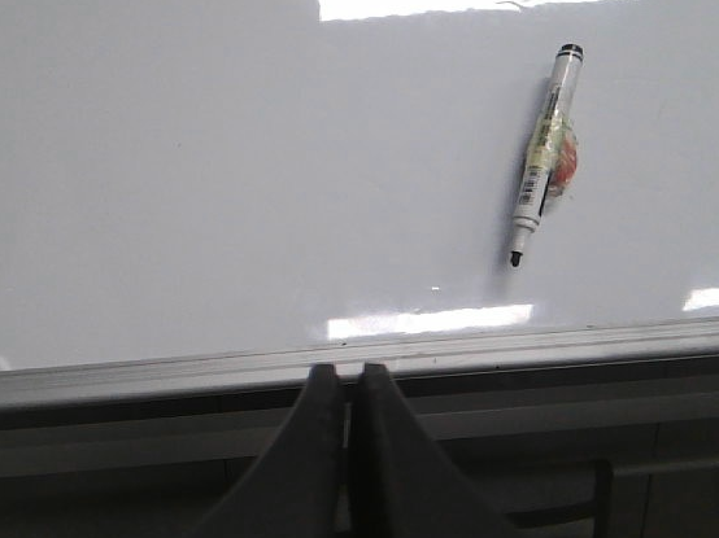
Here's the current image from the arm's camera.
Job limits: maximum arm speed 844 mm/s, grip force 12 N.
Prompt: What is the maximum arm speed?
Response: 844 mm/s

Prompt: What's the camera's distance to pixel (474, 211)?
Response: 366 millimeters

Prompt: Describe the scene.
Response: A white marker with a black tip lies on a glossy white surface, with something red and yellowish beside it. The surface ends in a pale edge strip, and the area below it is dark. Dark, blurry gripper fingers reach up from the bottom of the view.

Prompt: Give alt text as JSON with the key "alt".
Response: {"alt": "A white marker with a black tip on a shiny white surface, with dark gripper fingers at the bottom"}

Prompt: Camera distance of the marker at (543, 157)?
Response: 349 millimeters

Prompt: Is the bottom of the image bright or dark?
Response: Mostly dark

